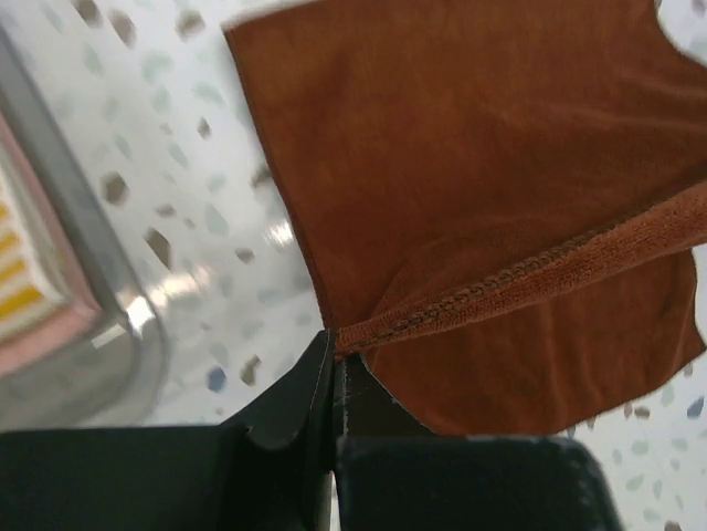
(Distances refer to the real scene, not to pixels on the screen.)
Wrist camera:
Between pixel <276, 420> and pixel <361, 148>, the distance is 0.24 m.
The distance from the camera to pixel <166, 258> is 0.27 m.
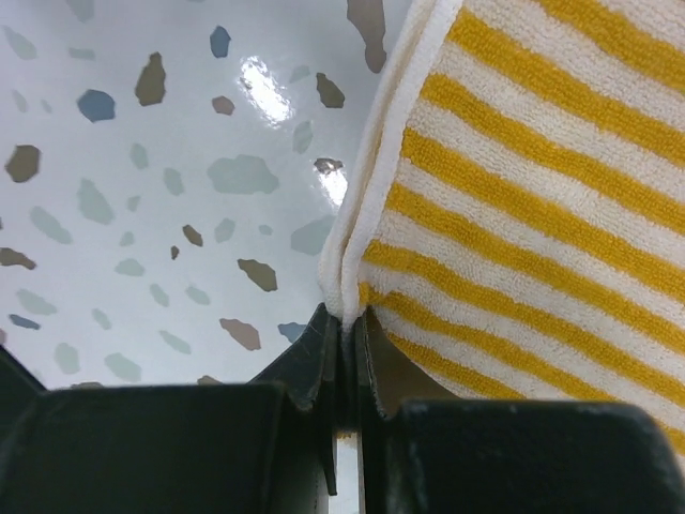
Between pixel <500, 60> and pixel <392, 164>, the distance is 0.04 m.
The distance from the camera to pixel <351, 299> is 0.13 m.
